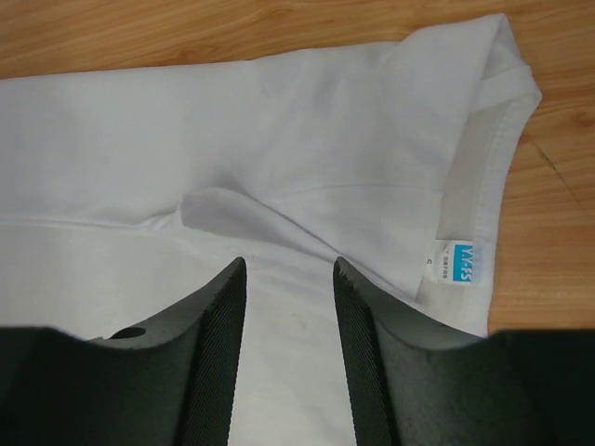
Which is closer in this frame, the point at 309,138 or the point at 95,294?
the point at 309,138

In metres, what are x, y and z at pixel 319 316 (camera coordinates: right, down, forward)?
(0.017, 0.061, 0.232)

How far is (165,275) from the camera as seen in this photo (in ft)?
0.840

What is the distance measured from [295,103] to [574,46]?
141 millimetres

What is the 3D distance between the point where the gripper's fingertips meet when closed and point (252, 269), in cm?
8.2

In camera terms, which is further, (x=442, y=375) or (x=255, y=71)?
(x=255, y=71)

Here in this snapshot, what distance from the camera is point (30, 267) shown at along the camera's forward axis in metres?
0.288

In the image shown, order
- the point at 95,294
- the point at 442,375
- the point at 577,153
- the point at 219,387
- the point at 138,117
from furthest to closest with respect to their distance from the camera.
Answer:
1. the point at 95,294
2. the point at 138,117
3. the point at 577,153
4. the point at 219,387
5. the point at 442,375

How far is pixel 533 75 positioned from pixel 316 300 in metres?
0.171

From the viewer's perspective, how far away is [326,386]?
0.786 feet

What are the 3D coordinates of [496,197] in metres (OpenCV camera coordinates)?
(0.109, -0.013, 0.192)

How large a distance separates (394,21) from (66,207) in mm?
256

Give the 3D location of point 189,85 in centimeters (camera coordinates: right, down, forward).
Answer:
(-6.5, -8.4, 22.3)

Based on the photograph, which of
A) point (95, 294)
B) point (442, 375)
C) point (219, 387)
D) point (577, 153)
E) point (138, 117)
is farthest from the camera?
point (95, 294)

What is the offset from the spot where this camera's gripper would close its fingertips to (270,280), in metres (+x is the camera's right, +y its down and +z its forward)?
(-0.014, 0.017, 0.082)

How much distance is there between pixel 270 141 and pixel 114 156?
0.114 m

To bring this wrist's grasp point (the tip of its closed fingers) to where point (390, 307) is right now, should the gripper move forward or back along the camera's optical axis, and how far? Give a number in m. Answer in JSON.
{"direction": "back", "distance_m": 0.054}

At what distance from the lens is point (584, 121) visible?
0.582 feet

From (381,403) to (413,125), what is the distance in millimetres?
143

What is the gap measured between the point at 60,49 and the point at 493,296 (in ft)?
1.055

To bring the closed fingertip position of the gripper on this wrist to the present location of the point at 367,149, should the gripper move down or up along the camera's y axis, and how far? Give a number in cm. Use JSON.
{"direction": "up", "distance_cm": 6.1}

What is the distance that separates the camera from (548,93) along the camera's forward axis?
0.179 metres

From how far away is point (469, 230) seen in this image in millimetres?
198

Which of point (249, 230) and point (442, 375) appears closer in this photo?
point (442, 375)

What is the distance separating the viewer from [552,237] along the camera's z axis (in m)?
0.190

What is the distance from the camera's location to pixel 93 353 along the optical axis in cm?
4.1

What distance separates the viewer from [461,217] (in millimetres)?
199
